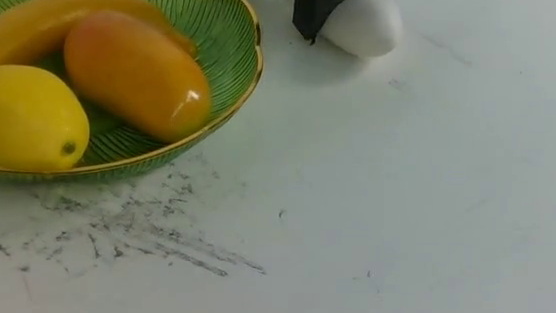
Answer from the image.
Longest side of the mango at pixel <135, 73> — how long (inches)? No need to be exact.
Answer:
4 inches.
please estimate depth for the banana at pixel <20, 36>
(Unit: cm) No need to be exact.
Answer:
59 centimetres.
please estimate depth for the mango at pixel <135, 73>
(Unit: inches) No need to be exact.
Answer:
22 inches.
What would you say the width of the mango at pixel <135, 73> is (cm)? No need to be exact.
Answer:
6 centimetres.
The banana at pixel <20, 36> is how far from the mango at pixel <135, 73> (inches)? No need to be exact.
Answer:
4 inches.
